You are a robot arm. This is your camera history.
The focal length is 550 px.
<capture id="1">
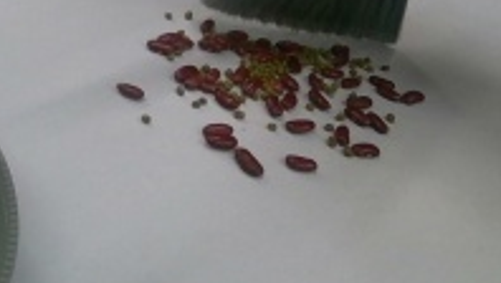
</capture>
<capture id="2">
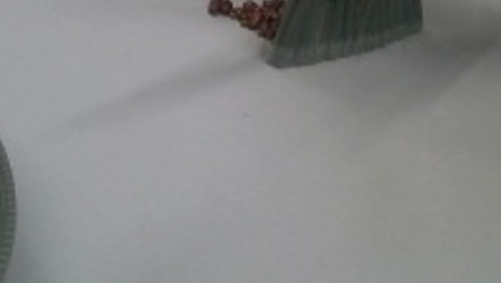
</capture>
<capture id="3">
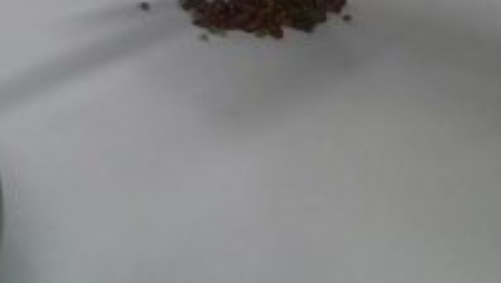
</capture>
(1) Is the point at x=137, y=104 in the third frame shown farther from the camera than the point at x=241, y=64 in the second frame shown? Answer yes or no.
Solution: No.
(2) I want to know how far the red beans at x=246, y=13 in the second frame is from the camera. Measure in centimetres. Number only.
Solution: 35.4
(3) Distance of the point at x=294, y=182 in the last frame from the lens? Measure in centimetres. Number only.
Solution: 26.2
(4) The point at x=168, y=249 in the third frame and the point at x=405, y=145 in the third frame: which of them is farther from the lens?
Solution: point at x=405, y=145 in the third frame
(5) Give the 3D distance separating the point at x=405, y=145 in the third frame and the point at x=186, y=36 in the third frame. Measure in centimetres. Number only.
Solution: 13.9
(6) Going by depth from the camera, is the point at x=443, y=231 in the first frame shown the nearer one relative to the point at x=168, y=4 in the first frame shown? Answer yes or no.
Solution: Yes.
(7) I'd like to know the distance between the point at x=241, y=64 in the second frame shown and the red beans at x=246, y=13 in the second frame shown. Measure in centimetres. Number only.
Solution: 5.4
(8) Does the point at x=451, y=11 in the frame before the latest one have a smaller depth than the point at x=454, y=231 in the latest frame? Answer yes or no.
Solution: No.
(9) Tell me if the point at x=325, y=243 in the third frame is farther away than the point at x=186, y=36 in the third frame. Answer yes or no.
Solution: No.
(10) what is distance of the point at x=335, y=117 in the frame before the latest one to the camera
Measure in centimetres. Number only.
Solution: 30.4
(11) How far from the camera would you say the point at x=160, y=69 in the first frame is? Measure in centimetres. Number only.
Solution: 30.7
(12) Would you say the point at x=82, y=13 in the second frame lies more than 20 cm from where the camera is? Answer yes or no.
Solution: Yes.
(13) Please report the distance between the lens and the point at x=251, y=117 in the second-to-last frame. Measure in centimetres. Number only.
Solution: 28.5
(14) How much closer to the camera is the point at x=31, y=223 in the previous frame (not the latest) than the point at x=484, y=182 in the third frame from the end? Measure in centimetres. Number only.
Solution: 10.7
